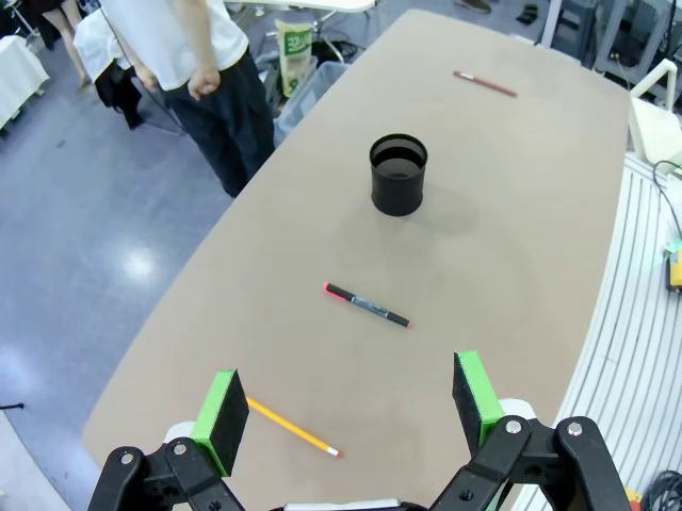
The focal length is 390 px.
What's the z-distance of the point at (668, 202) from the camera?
Around 67.1 cm.

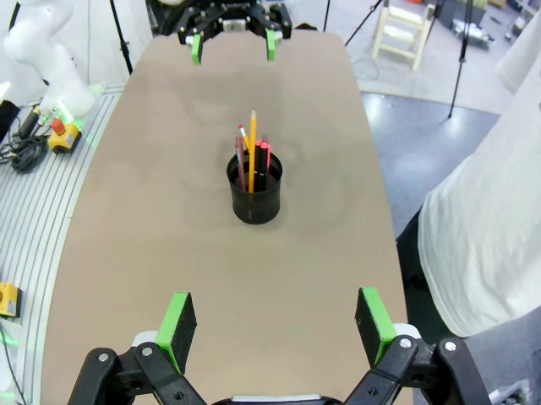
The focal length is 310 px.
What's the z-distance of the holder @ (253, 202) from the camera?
Around 46.3 cm.

